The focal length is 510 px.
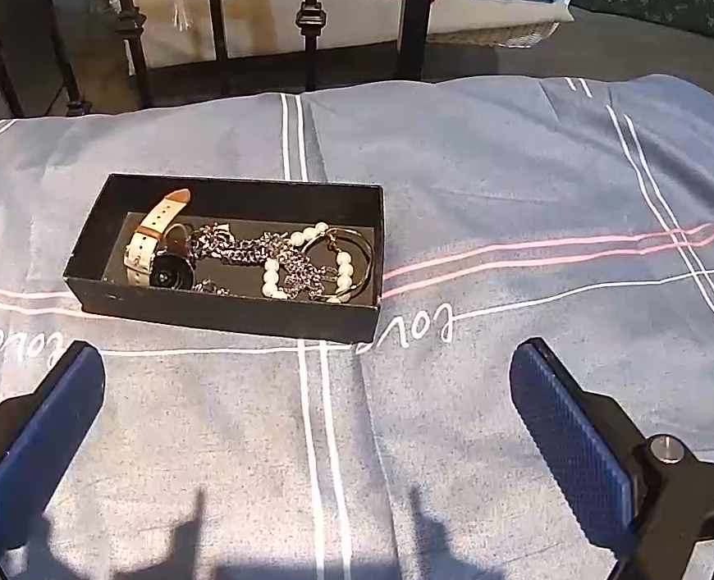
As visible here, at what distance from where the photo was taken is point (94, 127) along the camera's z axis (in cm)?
40.0

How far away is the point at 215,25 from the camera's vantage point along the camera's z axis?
511 mm

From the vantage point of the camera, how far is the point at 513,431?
0.885ft

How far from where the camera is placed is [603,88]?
45.0 cm

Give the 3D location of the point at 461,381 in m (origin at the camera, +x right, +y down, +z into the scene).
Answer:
(0.061, 0.054, 0.289)

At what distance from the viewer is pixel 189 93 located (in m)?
1.205

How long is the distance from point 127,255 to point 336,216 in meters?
0.145

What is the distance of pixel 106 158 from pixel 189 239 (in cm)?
11.7

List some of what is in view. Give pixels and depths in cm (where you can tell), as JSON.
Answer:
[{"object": "white bead bracelet", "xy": [345, 271]}, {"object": "shallow black box", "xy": [216, 312], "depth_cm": 29.1}, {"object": "silver chain", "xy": [236, 247]}, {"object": "pale strap", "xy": [152, 239], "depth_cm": 27.2}]

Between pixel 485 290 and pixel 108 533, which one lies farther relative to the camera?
pixel 485 290

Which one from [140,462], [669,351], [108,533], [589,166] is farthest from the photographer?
[589,166]

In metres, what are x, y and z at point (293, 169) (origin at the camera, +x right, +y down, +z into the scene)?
(-0.049, -0.094, 0.384)

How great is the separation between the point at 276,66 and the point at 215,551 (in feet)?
3.832

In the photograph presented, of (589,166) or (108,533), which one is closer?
(108,533)

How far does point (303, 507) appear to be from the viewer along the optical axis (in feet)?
0.814

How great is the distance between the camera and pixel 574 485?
85 millimetres

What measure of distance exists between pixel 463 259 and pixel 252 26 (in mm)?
843

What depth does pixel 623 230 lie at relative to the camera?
0.361 meters
